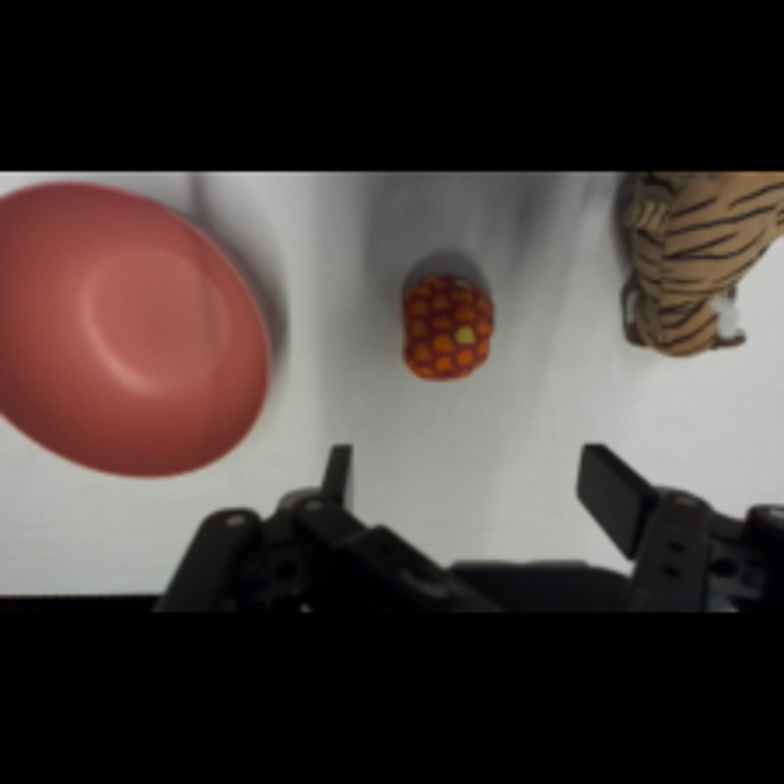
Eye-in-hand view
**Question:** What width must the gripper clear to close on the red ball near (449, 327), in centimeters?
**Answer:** 5.2 centimeters, roughly.

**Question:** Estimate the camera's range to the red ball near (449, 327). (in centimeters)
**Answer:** Estimated at 25.1 centimeters.

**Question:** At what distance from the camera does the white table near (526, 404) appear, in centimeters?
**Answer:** I'd estimate 32.4 centimeters.

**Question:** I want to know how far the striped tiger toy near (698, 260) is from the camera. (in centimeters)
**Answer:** Somewhere near 22.4 centimeters.

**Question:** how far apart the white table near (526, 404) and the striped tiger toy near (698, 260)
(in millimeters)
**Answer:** That's roughly 140 millimeters.

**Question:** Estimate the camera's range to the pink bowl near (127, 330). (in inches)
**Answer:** About 11.5 inches from the camera.

